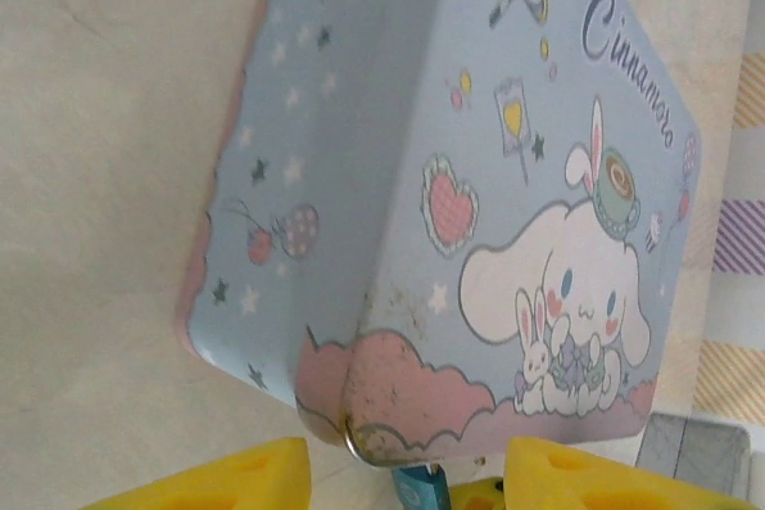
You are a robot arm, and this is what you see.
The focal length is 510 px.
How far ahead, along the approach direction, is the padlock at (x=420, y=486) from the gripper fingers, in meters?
0.057
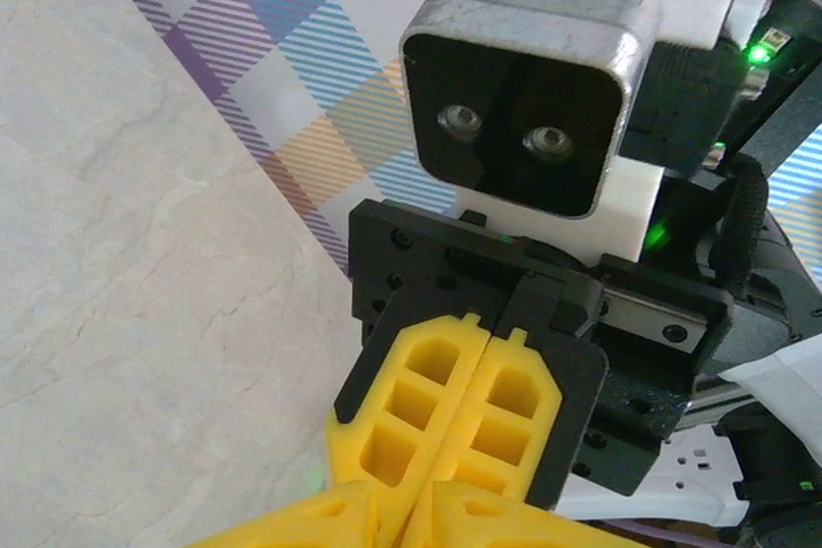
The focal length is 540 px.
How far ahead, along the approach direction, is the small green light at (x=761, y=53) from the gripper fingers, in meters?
0.105
